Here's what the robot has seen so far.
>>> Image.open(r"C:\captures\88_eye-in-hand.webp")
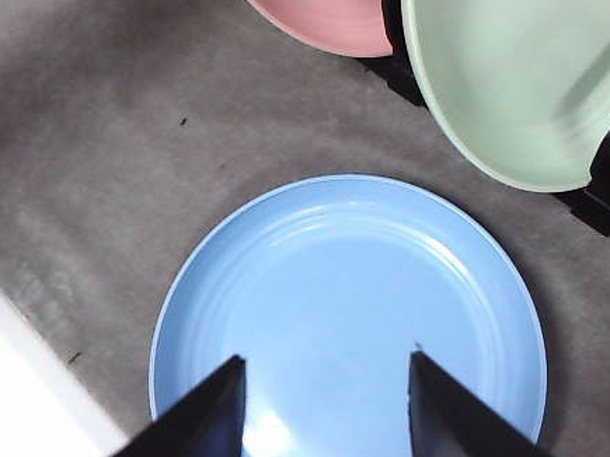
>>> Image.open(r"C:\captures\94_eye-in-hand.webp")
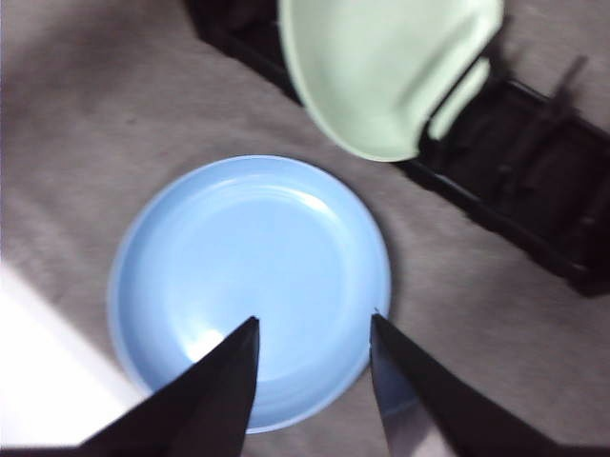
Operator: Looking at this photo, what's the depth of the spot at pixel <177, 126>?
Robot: 37.5 cm
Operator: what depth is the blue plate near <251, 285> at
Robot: 33.1 cm
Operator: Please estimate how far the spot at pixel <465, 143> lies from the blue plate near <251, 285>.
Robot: 20.4 cm
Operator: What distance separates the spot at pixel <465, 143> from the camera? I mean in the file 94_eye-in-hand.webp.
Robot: 34.5 cm
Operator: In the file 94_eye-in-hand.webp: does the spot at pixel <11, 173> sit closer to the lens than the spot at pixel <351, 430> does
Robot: no
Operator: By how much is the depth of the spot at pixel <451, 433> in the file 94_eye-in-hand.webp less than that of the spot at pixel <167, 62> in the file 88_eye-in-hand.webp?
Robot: 35.9 cm
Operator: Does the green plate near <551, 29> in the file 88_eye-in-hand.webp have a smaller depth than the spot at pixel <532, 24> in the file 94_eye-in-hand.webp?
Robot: yes
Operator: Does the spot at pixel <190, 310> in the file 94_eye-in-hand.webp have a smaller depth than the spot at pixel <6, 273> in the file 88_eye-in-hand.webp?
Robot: yes
